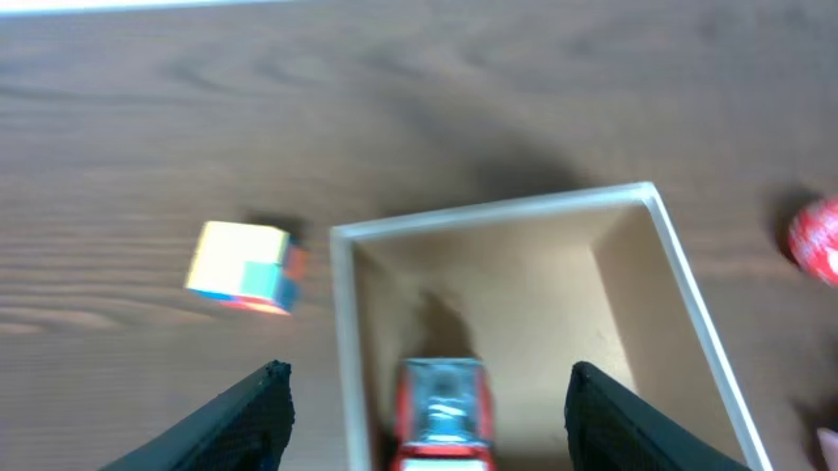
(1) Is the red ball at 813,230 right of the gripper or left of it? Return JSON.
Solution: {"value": "right"}
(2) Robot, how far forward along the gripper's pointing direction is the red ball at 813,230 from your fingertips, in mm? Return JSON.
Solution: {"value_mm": 197}
